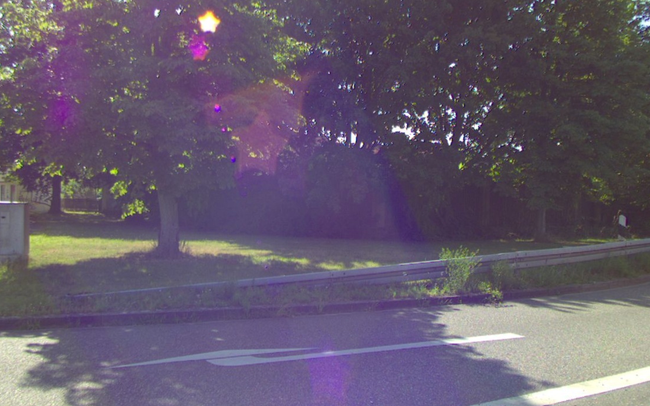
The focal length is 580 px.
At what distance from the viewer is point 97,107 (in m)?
11.1

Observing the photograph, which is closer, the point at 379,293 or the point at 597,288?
the point at 379,293

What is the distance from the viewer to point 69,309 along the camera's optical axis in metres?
7.45

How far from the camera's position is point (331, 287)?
956 cm

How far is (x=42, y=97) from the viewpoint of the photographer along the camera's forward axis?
11.1 metres

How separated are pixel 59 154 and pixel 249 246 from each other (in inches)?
254

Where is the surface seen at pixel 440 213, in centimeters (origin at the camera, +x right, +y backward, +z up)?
(482, -2556, -44)

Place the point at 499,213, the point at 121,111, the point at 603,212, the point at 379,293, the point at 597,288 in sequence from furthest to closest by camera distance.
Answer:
the point at 603,212, the point at 499,213, the point at 597,288, the point at 121,111, the point at 379,293

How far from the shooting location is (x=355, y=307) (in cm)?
893

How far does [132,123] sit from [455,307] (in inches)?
260

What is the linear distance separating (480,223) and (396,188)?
3.94m

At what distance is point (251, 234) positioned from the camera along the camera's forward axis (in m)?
22.0

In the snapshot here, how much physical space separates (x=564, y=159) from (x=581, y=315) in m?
13.3

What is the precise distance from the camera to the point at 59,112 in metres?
10.7

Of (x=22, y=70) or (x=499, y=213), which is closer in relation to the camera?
(x=22, y=70)

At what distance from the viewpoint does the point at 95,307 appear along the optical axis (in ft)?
24.8

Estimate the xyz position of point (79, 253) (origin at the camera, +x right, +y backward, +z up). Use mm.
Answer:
(-5949, -13490, -1168)

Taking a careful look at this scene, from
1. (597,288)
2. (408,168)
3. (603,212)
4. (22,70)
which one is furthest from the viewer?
(603,212)

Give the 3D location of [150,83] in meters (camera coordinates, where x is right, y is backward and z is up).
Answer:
(-4.10, -13.29, 2.71)

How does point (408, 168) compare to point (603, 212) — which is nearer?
point (408, 168)

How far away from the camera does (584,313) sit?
905 cm

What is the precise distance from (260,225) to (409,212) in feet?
19.4

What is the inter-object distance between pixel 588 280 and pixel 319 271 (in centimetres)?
522
